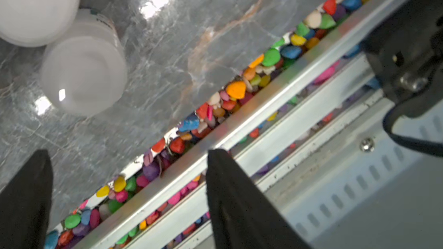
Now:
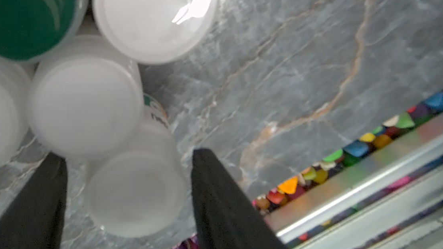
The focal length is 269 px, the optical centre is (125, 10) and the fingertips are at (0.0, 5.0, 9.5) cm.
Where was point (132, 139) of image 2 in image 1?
[75, 29]
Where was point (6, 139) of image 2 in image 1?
out of view
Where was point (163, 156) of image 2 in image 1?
[103, 39]
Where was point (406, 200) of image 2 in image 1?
[335, 89]
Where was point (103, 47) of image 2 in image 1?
out of view
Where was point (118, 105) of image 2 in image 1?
out of view
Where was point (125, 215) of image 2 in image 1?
[77, 95]
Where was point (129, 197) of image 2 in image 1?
[78, 76]
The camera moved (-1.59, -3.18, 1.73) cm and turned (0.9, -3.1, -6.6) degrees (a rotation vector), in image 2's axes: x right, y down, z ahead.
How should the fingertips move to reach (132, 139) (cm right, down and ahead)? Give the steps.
Same point in image 1: (75, 29)
Lens distortion: small
Corrected for the turn = (75, 29) rotated by (-0.9, 3.1, 6.6) degrees = (88, 28)
Shift in y = 28 - 139 = -111 px
Pixels from centre = 28 - 10 = 18 px
Depth = (focal length × move down - pixels from centre × move ahead) / shift = (269 × (-3.18) - 18 × 1.73) / (-111) = (-855.42 - 31.14) / (-111) = -886.56 / (-111) = 8.0 cm
Right of the camera ≈ 0.2 cm
Down from the camera ≈ 3.6 cm
From the fingertips = (right, down, depth) - fingertips = (0.2, 3.6, 8.0) - (0.0, 5.0, 9.5) = (0.2, -1.4, -1.5) cm
Would closing now pinch that exact spot? no
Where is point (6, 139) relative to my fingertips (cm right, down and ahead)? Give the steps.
Same point in image 1: out of view, so can't triangulate
Estimated depth ≈ 7.6 cm
Right of the camera ≈ -3.4 cm
Down from the camera ≈ 3.4 cm
From the fingertips = (right, down, depth) - fingertips = (-3.4, 3.4, 7.6) - (0.0, 5.0, 9.5) = (-3.4, -1.6, -1.9) cm
Would closing now pinch that exact spot? no
